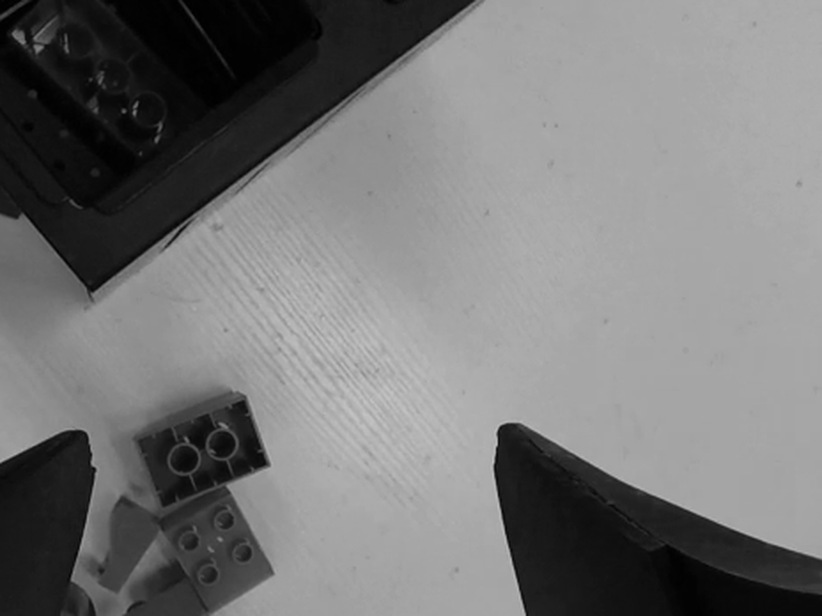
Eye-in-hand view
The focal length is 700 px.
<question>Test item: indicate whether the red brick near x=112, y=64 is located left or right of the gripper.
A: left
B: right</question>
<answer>A</answer>
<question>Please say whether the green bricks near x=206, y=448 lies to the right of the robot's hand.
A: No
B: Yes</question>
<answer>A</answer>
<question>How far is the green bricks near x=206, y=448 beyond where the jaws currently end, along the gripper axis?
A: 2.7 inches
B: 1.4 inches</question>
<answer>A</answer>
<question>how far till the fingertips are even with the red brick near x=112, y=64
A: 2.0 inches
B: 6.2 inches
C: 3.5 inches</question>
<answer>B</answer>
